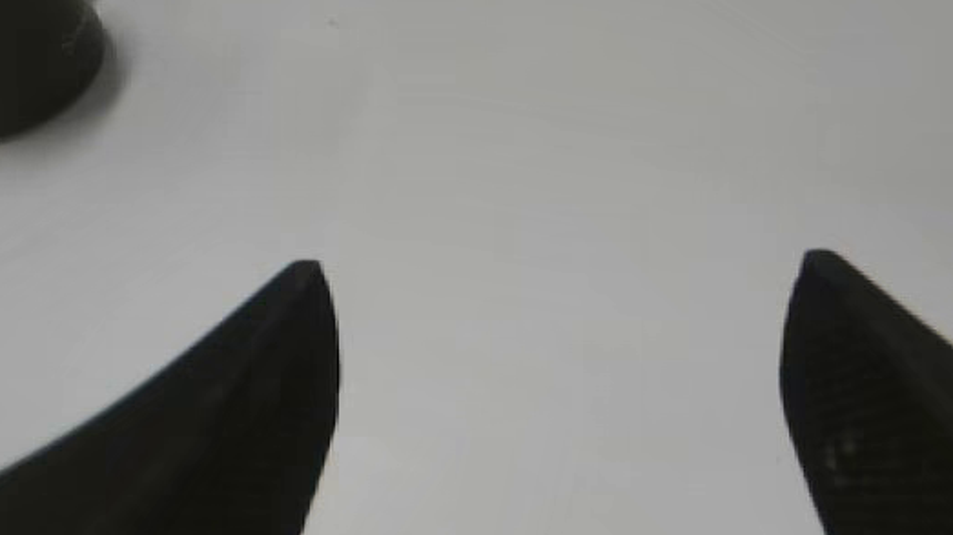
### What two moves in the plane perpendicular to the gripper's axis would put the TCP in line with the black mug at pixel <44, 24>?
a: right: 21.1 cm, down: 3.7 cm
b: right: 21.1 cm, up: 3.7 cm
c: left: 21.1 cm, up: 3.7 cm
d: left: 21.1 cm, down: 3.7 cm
d: left: 21.1 cm, down: 3.7 cm

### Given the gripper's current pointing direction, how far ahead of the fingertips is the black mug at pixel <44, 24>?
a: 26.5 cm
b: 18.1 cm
a: 26.5 cm

